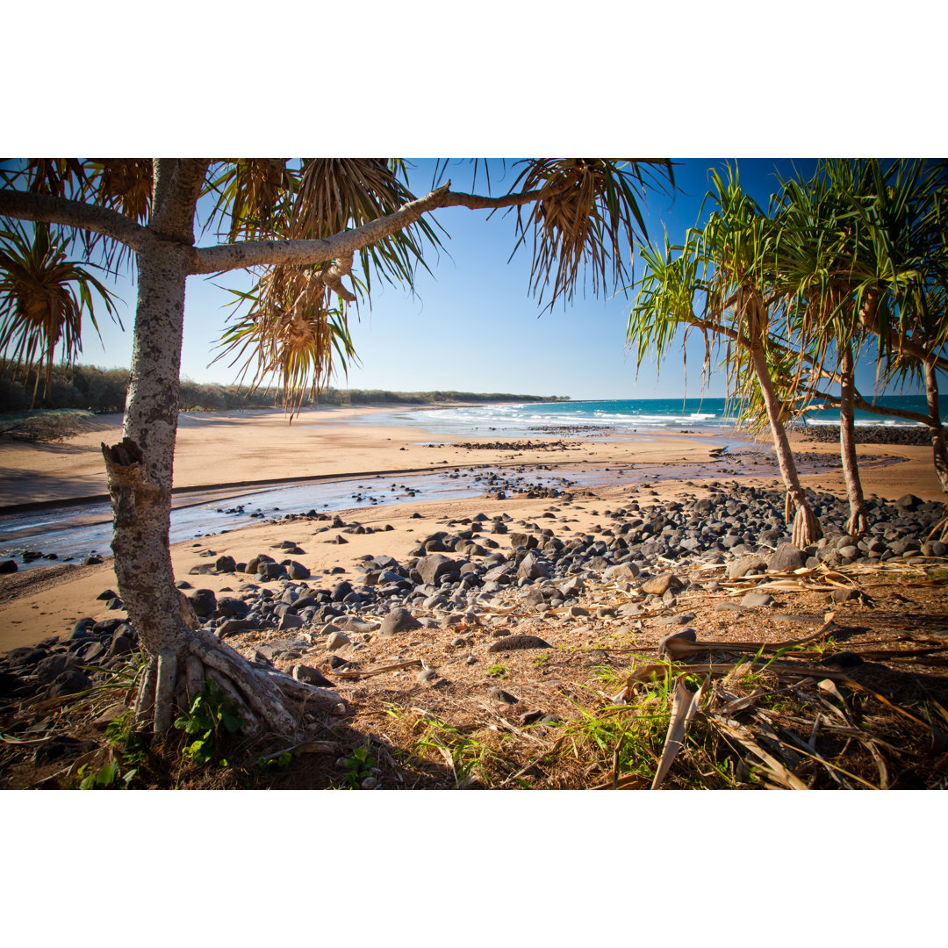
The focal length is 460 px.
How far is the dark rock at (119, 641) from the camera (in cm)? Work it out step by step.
Opposite edges: (123, 623), (123, 653)
Real size ~ 19.8 cm
Apparent size = 653 - 623 = 30 px
Distance = focal length * real size / apparent size = 460 * 19.8 / 30 = 303.6 cm
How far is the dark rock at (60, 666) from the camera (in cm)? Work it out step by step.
Opposite edges: (38, 679), (77, 657)
Real size ~ 26.0 cm
Apparent size = sqrt((77 - 38)**2 + (679 - 657)**2) = 45 px
Distance = focal length * real size / apparent size = 460 * 26.0 / 45 = 265.8 cm
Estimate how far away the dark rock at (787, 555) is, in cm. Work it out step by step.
Opposite edges: (768, 557), (807, 557)
Real size ~ 33.9 cm
Apparent size = 807 - 768 = 39 px
Distance = focal length * real size / apparent size = 460 * 33.9 / 39 = 399.8 cm
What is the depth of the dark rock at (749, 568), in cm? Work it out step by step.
Opposite edges: (727, 573), (765, 562)
Real size ~ 35.2 cm
Apparent size = sqrt((765 - 727)**2 + (573 - 562)**2) = 40 px
Distance = focal length * real size / apparent size = 460 * 35.2 / 40 = 404.8 cm
